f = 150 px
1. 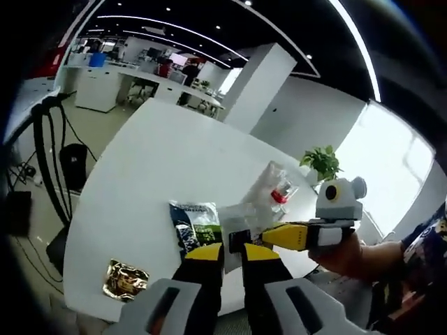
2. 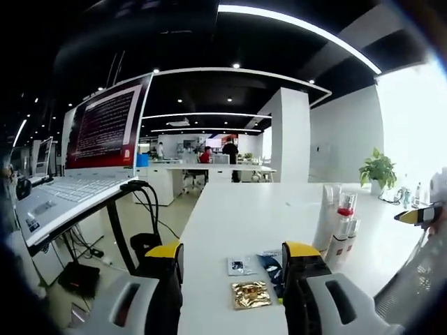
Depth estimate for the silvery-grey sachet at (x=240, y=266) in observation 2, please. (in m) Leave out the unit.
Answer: 0.28
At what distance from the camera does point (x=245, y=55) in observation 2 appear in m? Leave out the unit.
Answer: 1.89
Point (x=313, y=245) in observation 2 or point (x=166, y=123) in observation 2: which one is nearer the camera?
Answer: point (x=313, y=245) in observation 2
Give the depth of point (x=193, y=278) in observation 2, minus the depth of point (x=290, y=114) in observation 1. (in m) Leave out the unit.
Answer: -2.74
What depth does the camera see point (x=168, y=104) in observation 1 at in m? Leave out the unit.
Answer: 0.88
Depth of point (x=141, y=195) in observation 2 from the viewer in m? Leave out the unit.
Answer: 2.47
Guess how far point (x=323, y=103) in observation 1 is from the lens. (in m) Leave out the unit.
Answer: 2.34
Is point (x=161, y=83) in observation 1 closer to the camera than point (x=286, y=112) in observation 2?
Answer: yes
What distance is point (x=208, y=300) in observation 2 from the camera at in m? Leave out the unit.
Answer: 0.18
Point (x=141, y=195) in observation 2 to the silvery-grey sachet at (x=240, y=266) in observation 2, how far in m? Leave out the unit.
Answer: 2.81
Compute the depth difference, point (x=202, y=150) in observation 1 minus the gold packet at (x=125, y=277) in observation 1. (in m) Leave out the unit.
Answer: 0.44
